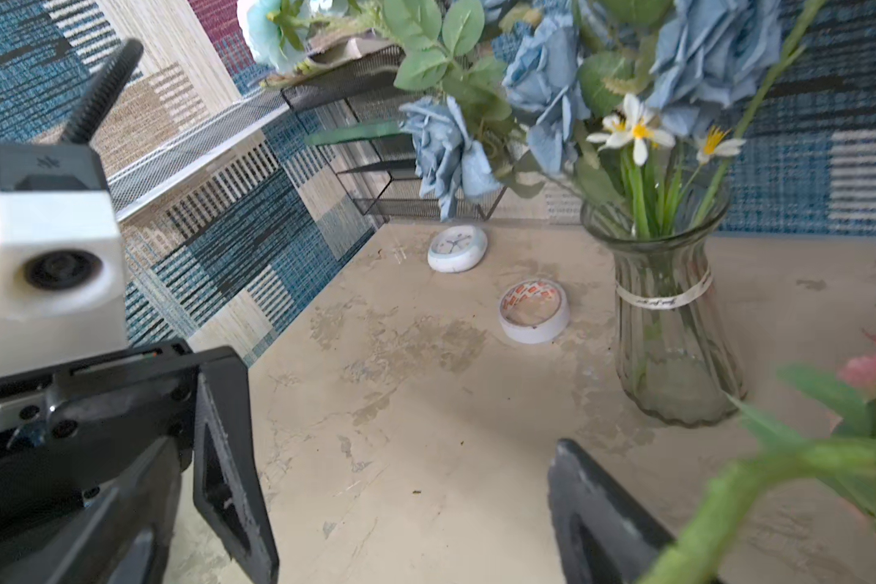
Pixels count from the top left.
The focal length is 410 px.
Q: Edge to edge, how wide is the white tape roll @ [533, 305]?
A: roughly 3.5 inches
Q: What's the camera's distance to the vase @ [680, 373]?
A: roughly 14.7 inches
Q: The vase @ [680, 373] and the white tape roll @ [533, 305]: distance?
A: roughly 8.3 inches
